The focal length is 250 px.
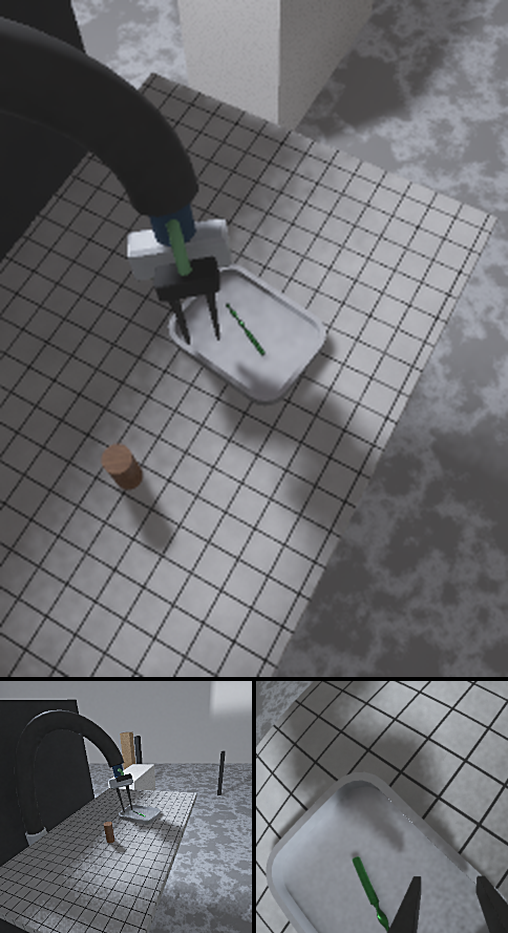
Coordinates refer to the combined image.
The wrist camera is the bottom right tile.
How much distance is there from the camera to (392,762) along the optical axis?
22.0 centimetres

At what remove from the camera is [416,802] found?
8.06 inches

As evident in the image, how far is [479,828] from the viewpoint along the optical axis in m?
0.185

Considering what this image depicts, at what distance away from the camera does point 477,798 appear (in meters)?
0.191

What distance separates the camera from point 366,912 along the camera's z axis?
19.1cm

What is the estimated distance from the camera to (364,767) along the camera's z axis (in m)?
0.226

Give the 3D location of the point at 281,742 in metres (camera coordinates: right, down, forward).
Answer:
(-0.118, -0.071, 0.265)

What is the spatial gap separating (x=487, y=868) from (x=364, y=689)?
0.714 ft

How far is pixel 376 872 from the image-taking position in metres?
0.197

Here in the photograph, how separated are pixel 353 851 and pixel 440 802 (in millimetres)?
83

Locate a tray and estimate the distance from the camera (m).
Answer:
(390, 862), 0.195 m

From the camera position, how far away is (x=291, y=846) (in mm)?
217

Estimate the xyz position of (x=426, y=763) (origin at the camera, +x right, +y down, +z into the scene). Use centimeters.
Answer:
(3.9, -3.8, 21.1)
